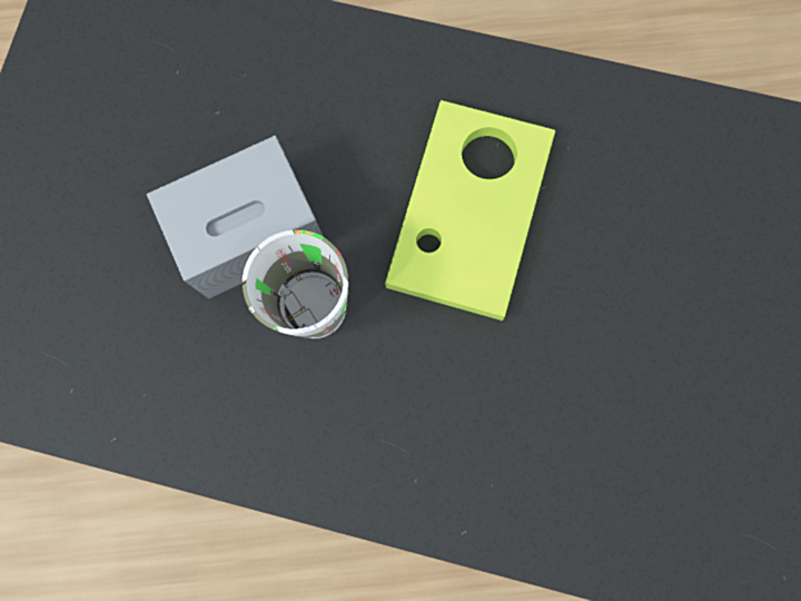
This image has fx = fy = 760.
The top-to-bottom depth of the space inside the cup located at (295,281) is 6 cm.
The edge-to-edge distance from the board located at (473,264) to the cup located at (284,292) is 2 cm.
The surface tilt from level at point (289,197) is 0°.
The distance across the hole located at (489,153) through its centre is 3 cm.
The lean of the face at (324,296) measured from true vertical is 90°.
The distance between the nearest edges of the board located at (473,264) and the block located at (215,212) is 4 cm.
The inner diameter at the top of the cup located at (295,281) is 4 cm.
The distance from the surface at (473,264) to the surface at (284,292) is 10 cm.
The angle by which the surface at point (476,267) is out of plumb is 90°.
